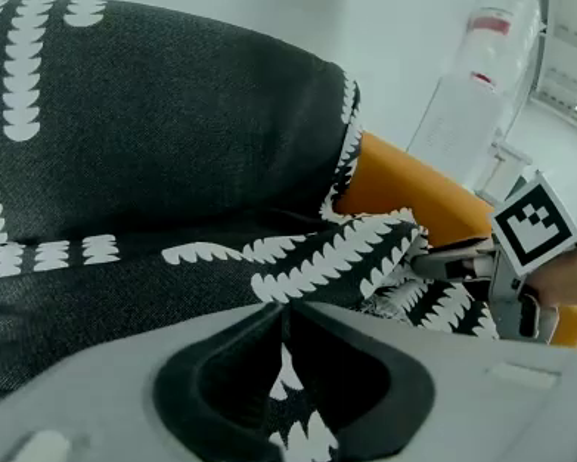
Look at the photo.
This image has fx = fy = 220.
**Question:** Is the spot at (356, 5) more in the foreground than the spot at (157, 300)? Yes or no?
**Answer:** no

**Question:** How far is the spot at (288, 43) from me, looking through this camera? In centimetres, please. No need to be exact.
**Answer:** 30 centimetres

**Question:** Range to the spot at (230, 155)? In centimetres, please. No need to be exact.
**Answer:** 31 centimetres

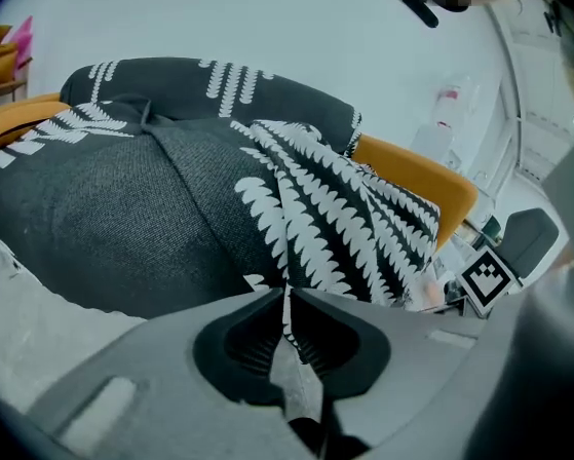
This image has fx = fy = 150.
**Question:** Is the spot at (381, 153) more in the foreground than the spot at (169, 295)? Yes or no?
**Answer:** no

**Question:** How far is the spot at (173, 201) from me, looking through this camera? In centimetres, please. No need to be exact.
**Answer:** 15 centimetres

**Question:** Range to the spot at (336, 226)? In centimetres, please. No need to be exact.
**Answer:** 20 centimetres

